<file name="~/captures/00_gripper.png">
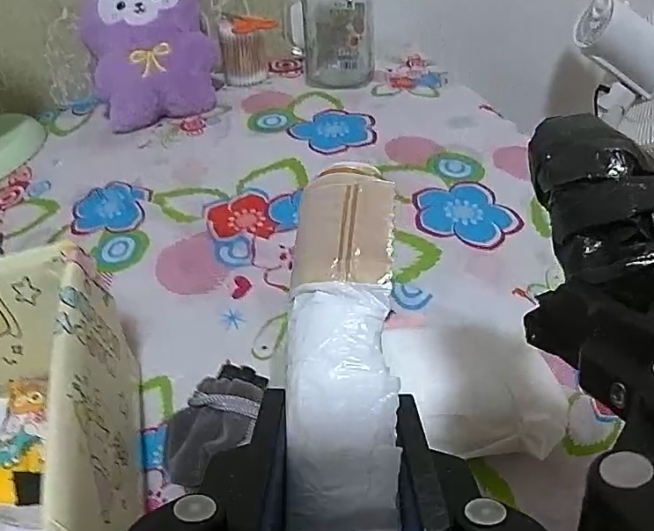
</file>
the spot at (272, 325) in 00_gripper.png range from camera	32.0 cm
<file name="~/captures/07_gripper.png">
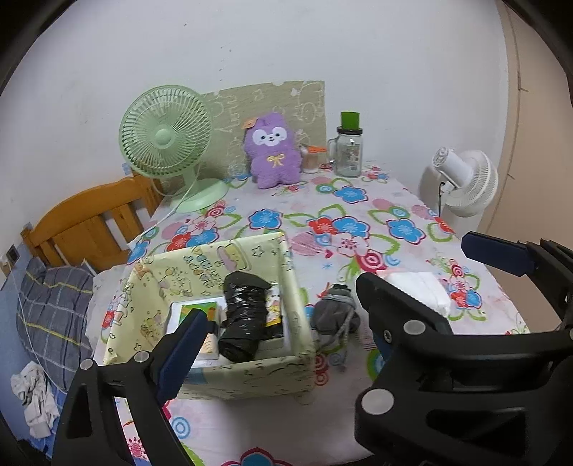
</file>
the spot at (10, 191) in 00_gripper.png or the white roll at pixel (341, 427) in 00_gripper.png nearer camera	the white roll at pixel (341, 427) in 00_gripper.png
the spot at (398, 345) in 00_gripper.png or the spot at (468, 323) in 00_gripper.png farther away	the spot at (468, 323) in 00_gripper.png
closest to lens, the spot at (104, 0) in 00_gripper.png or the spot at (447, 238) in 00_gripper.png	the spot at (447, 238) in 00_gripper.png
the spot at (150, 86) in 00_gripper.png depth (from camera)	52.2 cm
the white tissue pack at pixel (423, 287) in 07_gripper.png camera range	25.5 cm
